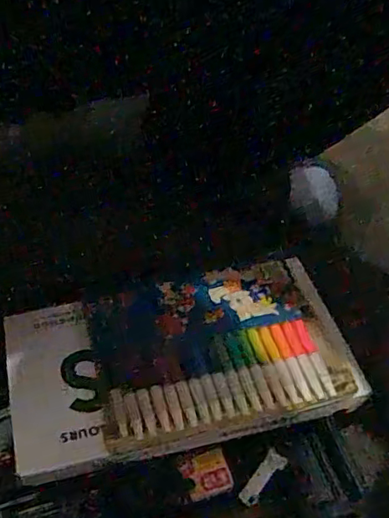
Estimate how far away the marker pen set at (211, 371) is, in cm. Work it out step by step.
Edges: (91, 385), (337, 325)
True size ~ 21.1 cm
Size in pixels = sqrt((337 - 91)**2 + (385 - 325)**2) = 253 px
Focal length ~ 550 px
Distance = focal length * true size / size in pixels = 550 * 21.1 / 253 = 45.9 cm
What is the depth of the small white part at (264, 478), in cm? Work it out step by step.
Edges: (280, 453), (245, 504)
True size ~ 5.2 cm
Size in pixels = sqrt((280 - 245)**2 + (504 - 453)**2) = 62 px
Distance = focal length * true size / size in pixels = 550 * 5.2 / 62 = 46.1 cm
